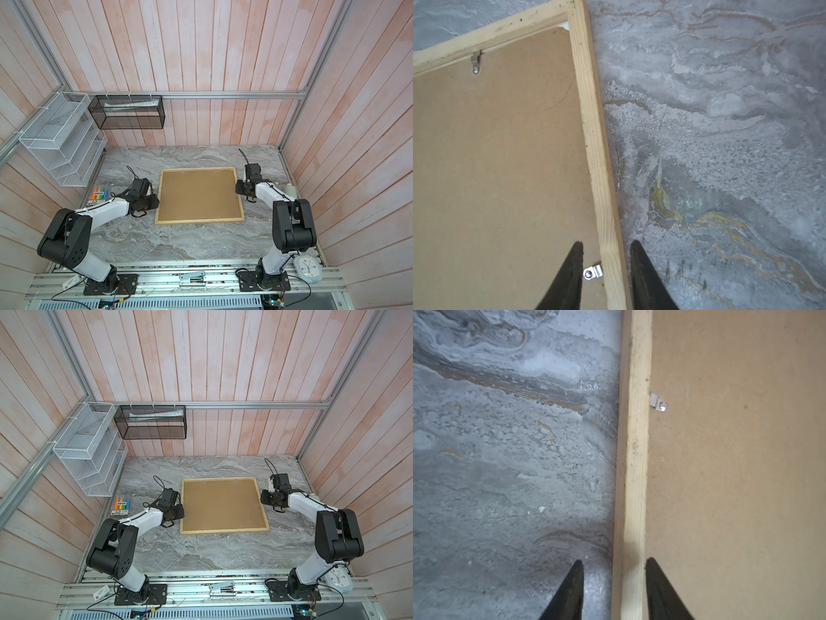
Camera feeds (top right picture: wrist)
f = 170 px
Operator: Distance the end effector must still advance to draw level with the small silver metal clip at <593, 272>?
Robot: Around 0.9in.
